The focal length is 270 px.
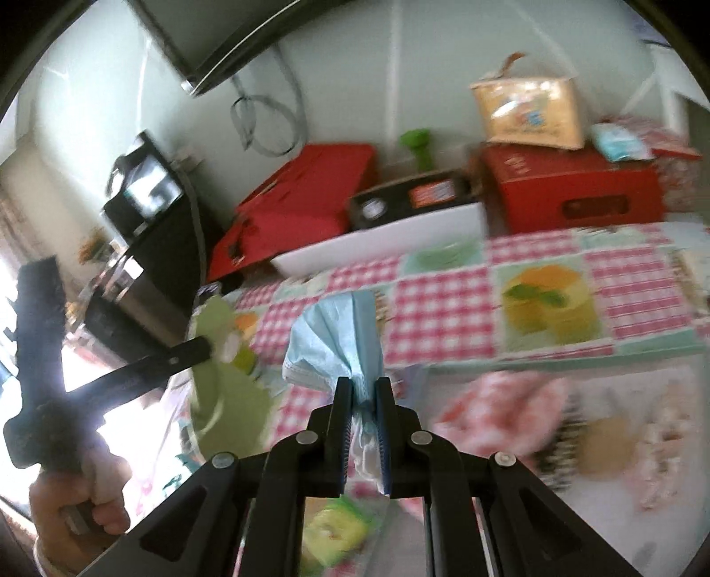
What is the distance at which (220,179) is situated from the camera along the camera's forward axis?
753mm

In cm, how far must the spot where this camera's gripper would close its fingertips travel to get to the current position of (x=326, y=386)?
2.1

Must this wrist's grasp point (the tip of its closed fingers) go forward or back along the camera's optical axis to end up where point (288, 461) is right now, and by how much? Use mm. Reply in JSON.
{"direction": "back", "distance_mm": 62}

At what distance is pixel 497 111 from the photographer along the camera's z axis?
360 millimetres

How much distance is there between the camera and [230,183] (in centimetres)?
75.6

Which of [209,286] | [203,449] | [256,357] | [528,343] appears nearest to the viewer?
[203,449]

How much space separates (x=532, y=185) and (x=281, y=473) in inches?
17.62

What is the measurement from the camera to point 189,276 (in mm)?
670

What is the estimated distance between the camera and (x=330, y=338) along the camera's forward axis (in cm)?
13.7

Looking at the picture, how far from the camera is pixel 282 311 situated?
0.445 m

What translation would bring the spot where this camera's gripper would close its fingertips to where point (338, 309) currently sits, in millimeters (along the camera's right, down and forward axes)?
(-12, -39, 16)

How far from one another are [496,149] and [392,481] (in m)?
0.577

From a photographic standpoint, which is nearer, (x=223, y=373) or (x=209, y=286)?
(x=223, y=373)

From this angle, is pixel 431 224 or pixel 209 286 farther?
pixel 209 286

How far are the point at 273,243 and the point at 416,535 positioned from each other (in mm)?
535

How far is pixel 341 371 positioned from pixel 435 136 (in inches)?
24.54

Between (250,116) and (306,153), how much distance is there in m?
0.230

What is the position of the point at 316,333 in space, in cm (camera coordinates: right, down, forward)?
(-2.3, 1.1, 14.2)

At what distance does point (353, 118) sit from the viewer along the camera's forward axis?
539 mm

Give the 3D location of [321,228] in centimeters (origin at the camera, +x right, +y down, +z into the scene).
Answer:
(-6.8, -14.7, 45.6)

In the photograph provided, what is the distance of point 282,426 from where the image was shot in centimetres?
29.5

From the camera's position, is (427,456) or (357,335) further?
(357,335)

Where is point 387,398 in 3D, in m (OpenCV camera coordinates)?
(0.011, 0.033, 0.101)

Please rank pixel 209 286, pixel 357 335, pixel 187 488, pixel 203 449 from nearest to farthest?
1. pixel 187 488
2. pixel 357 335
3. pixel 203 449
4. pixel 209 286

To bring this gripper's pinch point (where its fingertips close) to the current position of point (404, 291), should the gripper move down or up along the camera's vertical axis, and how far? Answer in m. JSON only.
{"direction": "up", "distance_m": 0.064}

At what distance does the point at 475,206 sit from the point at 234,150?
716 mm

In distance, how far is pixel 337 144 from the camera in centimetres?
57.8
